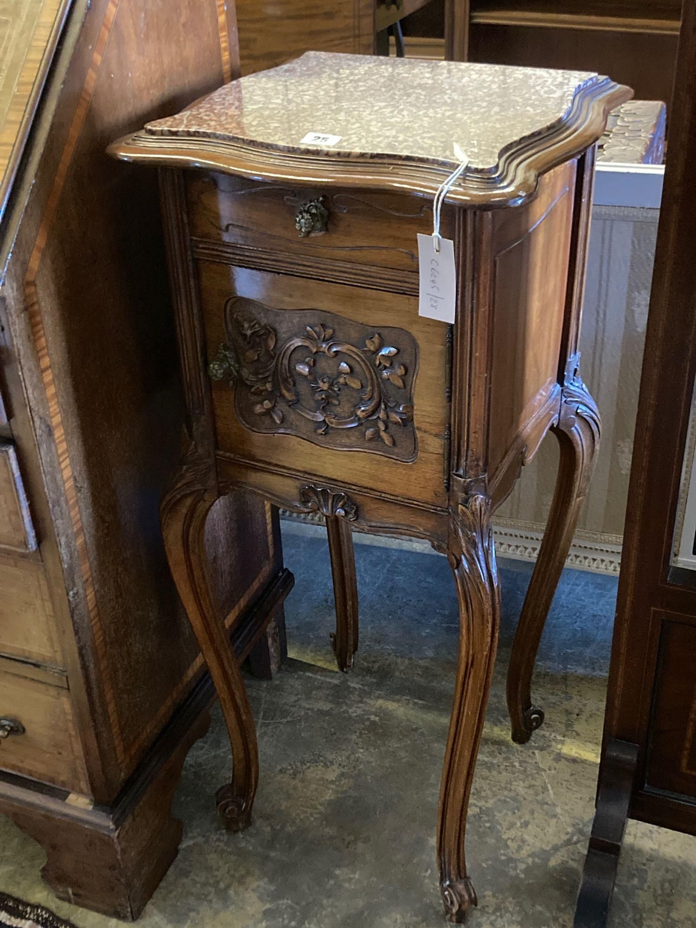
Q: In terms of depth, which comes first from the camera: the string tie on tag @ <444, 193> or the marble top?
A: The nearer to the camera, of the string tie on tag @ <444, 193> and the marble top, is the string tie on tag.
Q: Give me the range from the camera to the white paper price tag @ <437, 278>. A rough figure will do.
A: The estimated depth of the white paper price tag @ <437, 278> from the camera is 1.4 m.
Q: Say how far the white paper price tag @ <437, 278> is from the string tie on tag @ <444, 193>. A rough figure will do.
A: A string stretched from the white paper price tag @ <437, 278> to the string tie on tag @ <444, 193> would measure 0.1 m.
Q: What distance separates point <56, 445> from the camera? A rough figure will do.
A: The distance between the lens and point <56, 445> is 1.5 m.
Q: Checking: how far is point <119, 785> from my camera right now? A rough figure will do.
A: Relative to the camera, point <119, 785> sits at a depth of 1.7 m.
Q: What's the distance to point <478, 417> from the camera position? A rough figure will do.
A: Measured from the camera, point <478, 417> is 1.5 m away.
